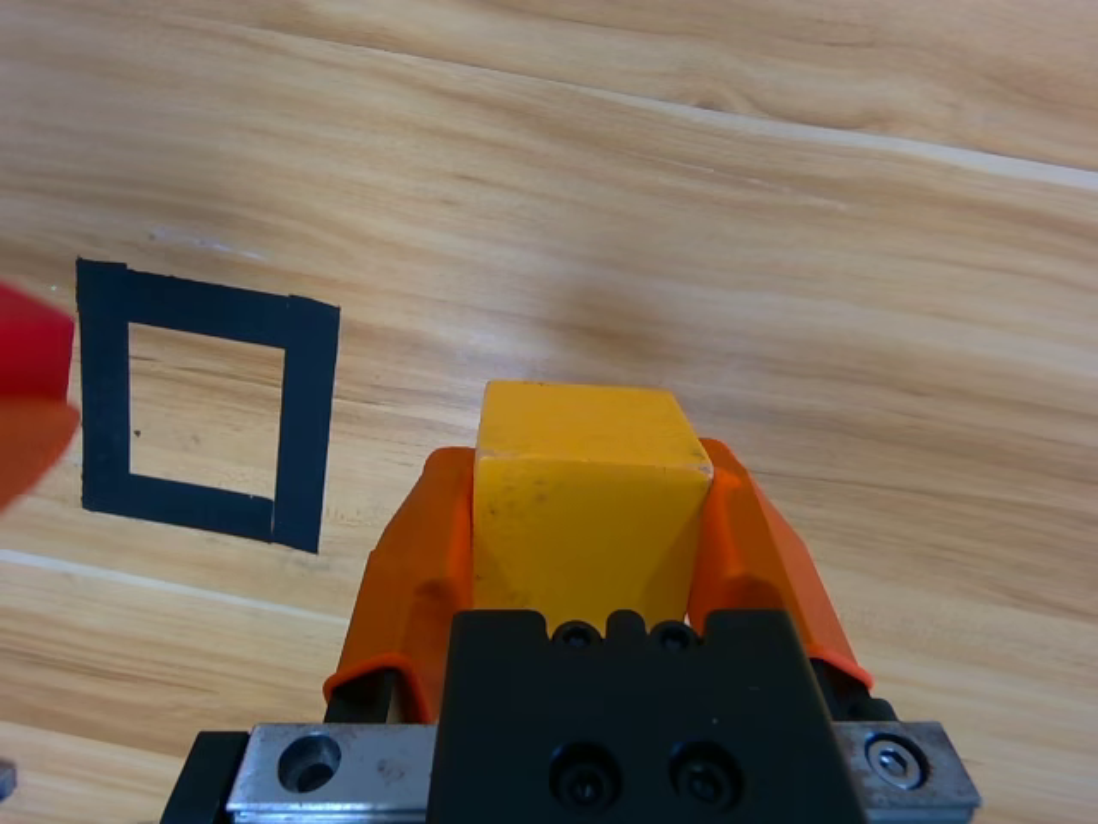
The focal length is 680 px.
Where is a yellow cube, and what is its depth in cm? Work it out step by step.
Location: (592, 472)
Opposite edges: (475, 503), (699, 514)
Apparent span = √((699 - 475)² + (514 - 503)²) = 224 px
Actual span ≈ 4.2 cm
Depth = focal length · actual span / apparent span = 680 · 4.2 / 224 = 12.8 cm
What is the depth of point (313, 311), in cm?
24.8
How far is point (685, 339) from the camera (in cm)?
24.1
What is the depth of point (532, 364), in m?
0.248
